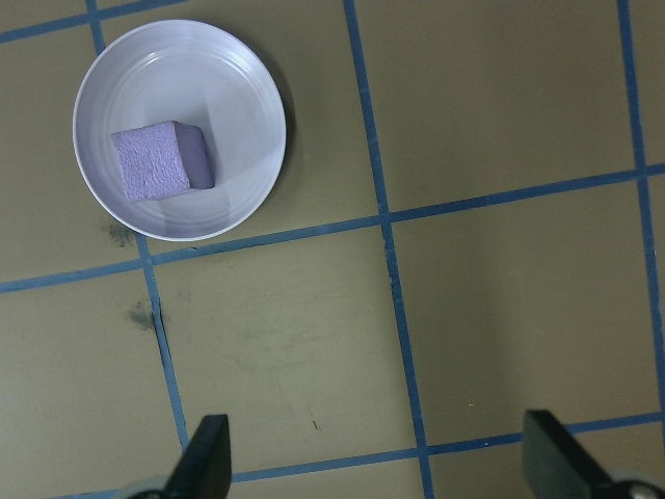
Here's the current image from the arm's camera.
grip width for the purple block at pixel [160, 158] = 7.9 cm.
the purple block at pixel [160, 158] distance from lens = 40.0 cm.
